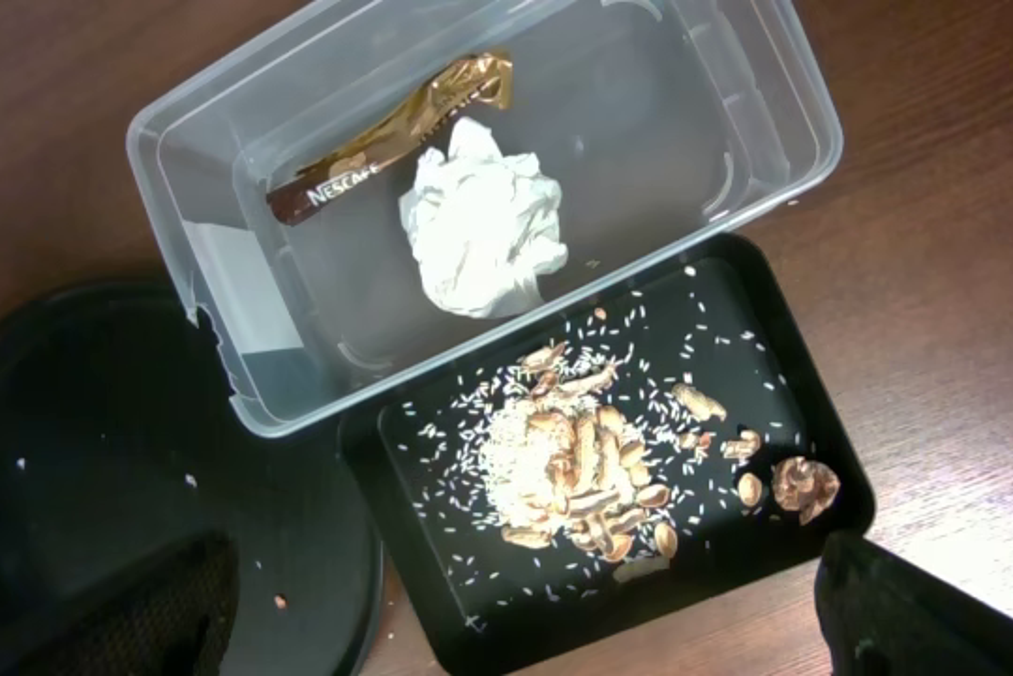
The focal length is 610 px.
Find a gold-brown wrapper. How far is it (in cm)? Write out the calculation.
Position in the image: (389, 138)
Edge pixels: (268, 201), (512, 67)
Apparent span = sqrt((512 - 268)**2 + (201 - 67)**2) = 278 px
True span ~ 17.3 cm
Distance = focal length * true span / apparent span = 610 * 17.3 / 278 = 38.0 cm
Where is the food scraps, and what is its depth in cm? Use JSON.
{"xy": [563, 466], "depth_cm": 38.4}
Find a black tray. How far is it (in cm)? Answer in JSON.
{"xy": [813, 404], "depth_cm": 35.5}
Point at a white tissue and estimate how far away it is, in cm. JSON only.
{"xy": [481, 220], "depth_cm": 34.0}
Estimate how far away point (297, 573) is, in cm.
42.0
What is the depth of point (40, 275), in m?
0.45
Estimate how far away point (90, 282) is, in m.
0.42
